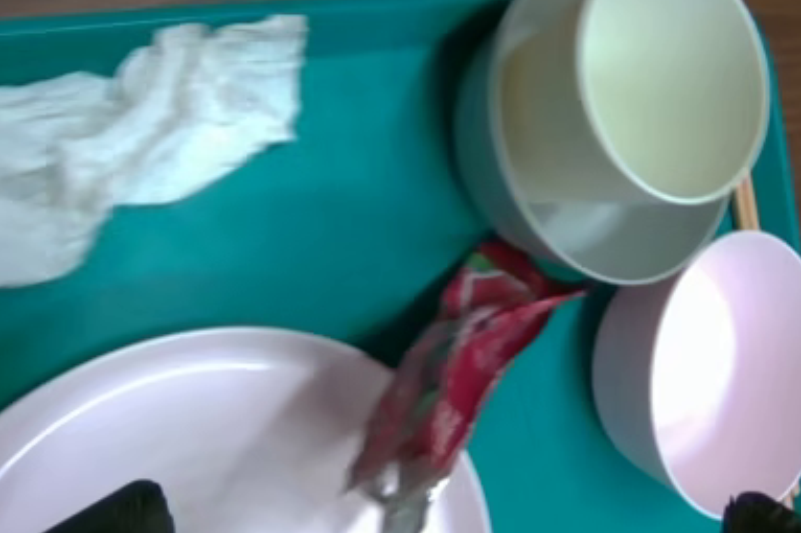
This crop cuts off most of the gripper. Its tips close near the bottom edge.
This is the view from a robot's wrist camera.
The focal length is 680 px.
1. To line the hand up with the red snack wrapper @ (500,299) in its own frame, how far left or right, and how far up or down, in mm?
right: 18 mm, down: 40 mm
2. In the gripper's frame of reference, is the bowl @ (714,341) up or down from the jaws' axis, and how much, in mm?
down: 101 mm
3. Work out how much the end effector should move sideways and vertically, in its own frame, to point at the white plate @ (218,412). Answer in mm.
left: 71 mm, down: 58 mm
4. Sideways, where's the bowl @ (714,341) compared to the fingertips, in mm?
right: 129 mm
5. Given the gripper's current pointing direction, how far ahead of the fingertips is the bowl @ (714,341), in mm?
~213 mm
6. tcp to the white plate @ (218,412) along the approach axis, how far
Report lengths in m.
~0.10 m
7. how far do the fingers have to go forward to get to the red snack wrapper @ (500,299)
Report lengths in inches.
~6 in
